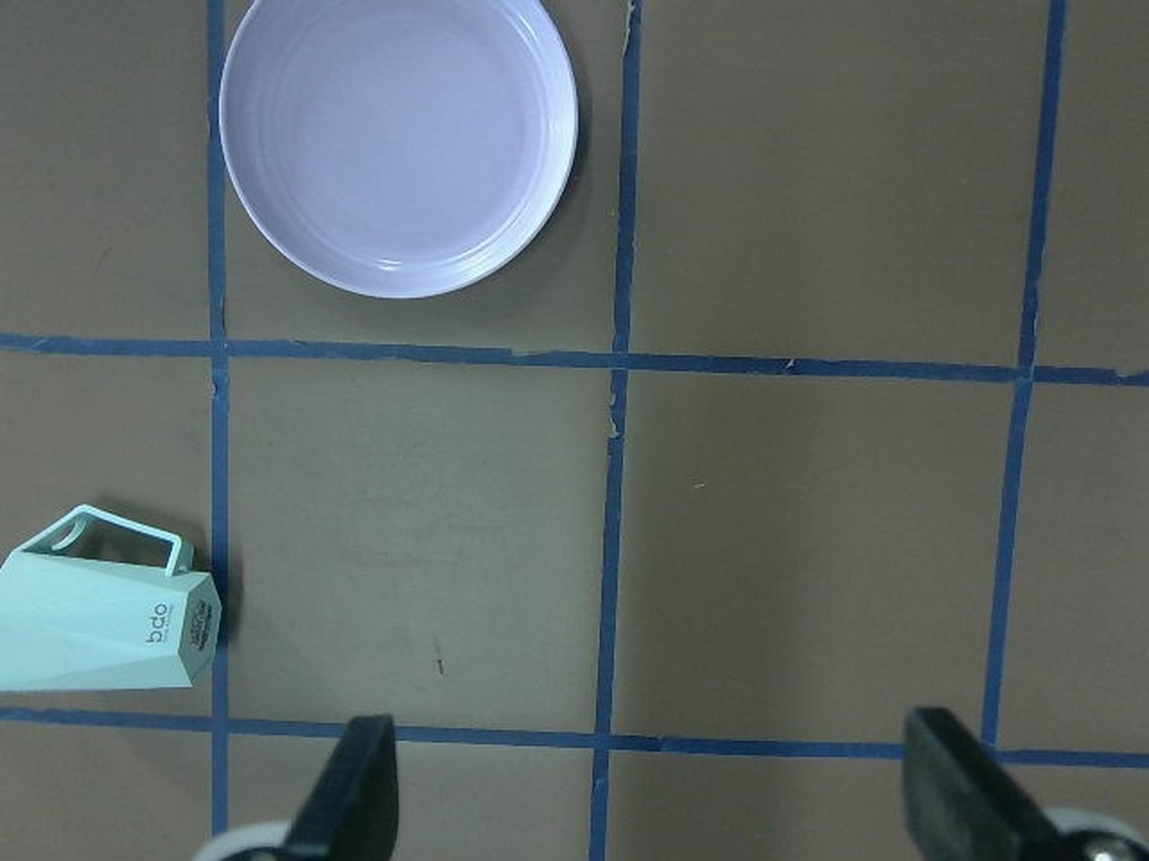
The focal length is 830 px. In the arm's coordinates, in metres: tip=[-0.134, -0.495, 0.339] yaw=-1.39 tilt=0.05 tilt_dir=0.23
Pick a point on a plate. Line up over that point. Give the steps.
Plate: pixel (397, 144)
Where the gripper would land: (606, 494)
Gap right in the image ≈ -0.118 m
Gap up in the image ≈ 0.210 m
Image right, in the arm's axes = (cos(yaw), sin(yaw)) = (cos(-1.39), sin(-1.39)) = (0.180, -0.984)
Image up, in the arm's axes = (-sin(yaw), cos(yaw)) = (0.984, 0.180)
Move = gap right × image right + gap up × image up = -0.118 × (0.180, -0.984) + 0.210 × (0.984, 0.180) = (0.185, 0.154) m
Target = tip + move = (-0.134, -0.495) + (0.185, 0.154) = (0.051, -0.341) m
Distance to move = √(0.185² + 0.154²) = 0.241 m
Lined up before moving (within 0.02 m)? 0.241 ≥ 0.02, so no
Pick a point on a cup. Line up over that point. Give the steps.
Cup: pixel (99, 628)
Where the gripper would land: (606, 494)
Gap right in the image ≈ -0.278 m
Gap up in the image ≈ -0.059 m
Image right, in the arm's axes = (cos(yaw), sin(yaw)) = (cos(-1.39), sin(-1.39)) = (0.180, -0.984)
Image up, in the arm's axes = (-sin(yaw), cos(yaw)) = (0.984, 0.180)
Move = gap right × image right + gap up × image up = -0.278 × (0.180, -0.984) + (-0.059) × (0.984, 0.180) = (-0.108, 0.263) m
Target = tip + move = (-0.134, -0.495) + (-0.108, 0.263) = (-0.242, -0.232) m
Distance to move = √((-0.108)² + 0.263²) = 0.284 m
Lined up before moving (within 0.02 m)? 0.284 ≥ 0.02, so no
